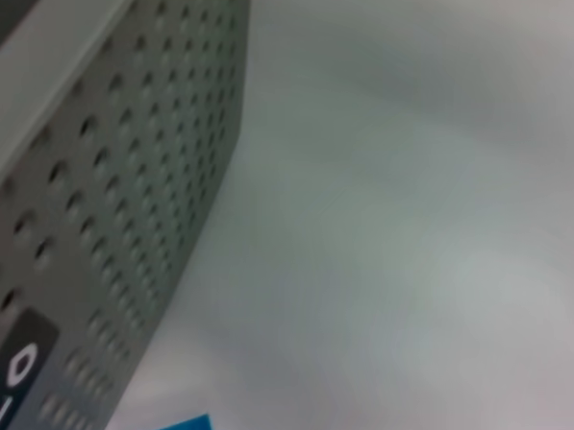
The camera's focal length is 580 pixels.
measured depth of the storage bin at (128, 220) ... 13.6 centimeters
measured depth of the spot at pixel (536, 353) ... 22.7 centimeters
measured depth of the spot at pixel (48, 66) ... 7.4 centimeters
